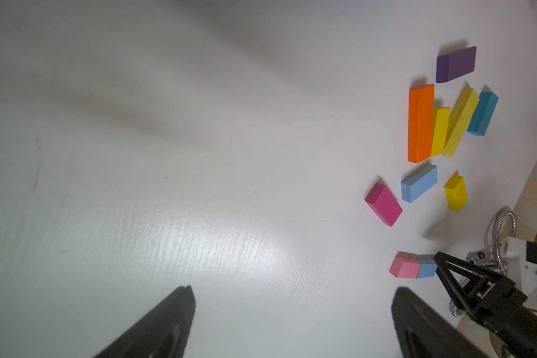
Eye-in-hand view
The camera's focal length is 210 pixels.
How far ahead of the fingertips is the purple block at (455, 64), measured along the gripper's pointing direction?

roughly 23.2 cm

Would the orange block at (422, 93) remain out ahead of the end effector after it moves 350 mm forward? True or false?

false

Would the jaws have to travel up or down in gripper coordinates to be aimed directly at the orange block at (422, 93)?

up

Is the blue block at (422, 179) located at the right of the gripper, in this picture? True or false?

true

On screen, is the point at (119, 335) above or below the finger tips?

below

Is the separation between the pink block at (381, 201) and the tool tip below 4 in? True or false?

false

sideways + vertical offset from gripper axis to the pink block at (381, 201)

11.2 cm right and 5.3 cm down

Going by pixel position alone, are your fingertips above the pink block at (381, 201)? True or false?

false

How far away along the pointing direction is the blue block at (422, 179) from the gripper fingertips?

roughly 19.9 cm

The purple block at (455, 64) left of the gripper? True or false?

false

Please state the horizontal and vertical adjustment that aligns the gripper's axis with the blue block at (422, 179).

18.3 cm right and 4.3 cm down

